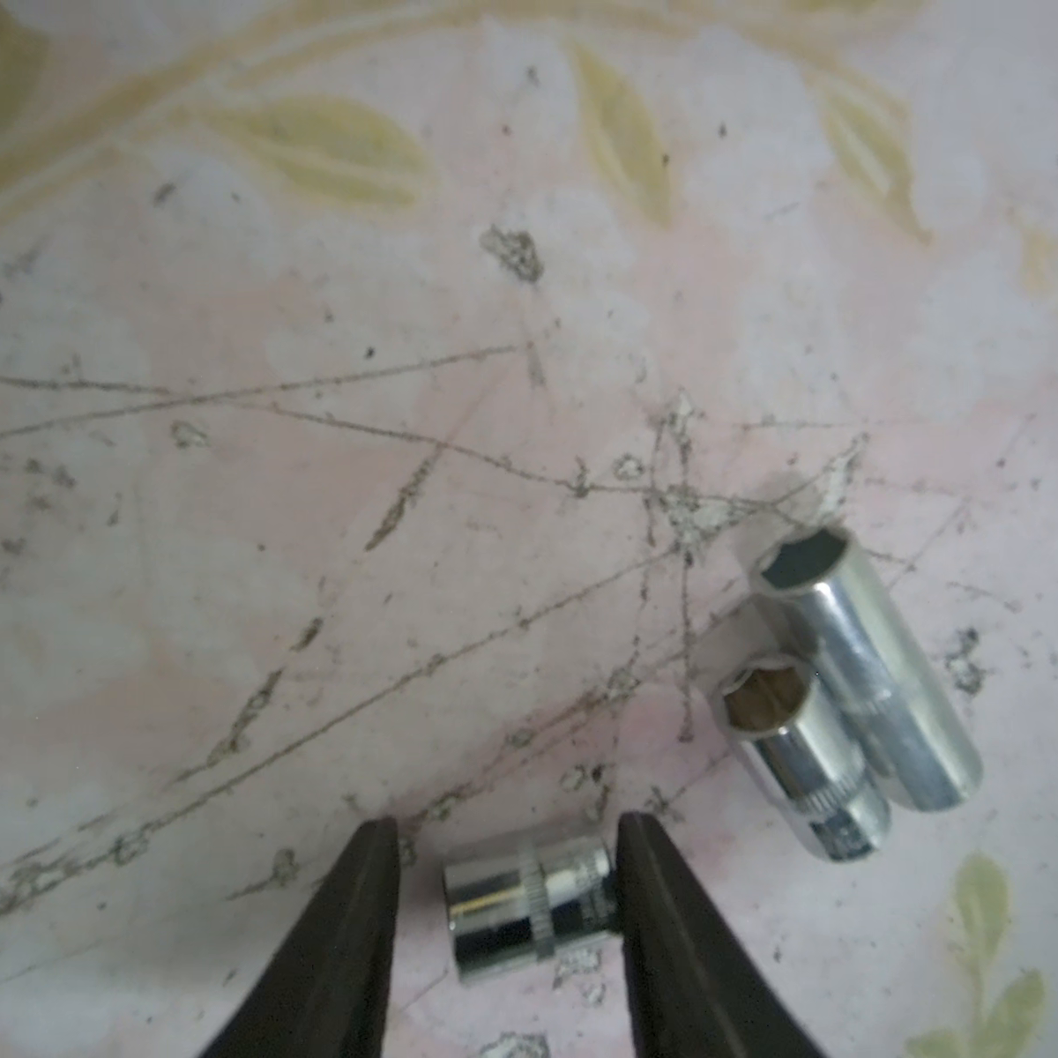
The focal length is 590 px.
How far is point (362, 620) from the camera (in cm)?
9.2
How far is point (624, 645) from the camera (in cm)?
10.1
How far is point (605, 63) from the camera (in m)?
0.088
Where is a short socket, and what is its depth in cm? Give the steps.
Pixel: (775, 707)
Edges: (763, 789), (848, 731)
Span in pixels = sqrt((848 - 763)^2 + (789 - 731)^2) = 103 px
Physical span ≈ 1.6 cm
Distance = focal length * physical span / span in pixels = 590 * 1.6 / 103 = 9.2 cm
